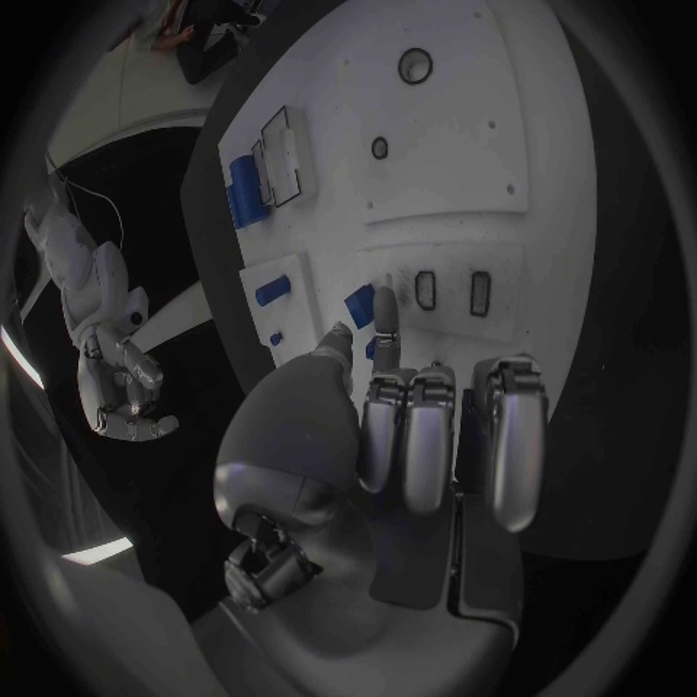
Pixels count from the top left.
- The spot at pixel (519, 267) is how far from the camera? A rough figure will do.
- 87 millimetres
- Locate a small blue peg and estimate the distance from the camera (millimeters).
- (360, 304), 143 millimetres
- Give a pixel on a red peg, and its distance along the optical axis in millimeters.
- no red peg visible
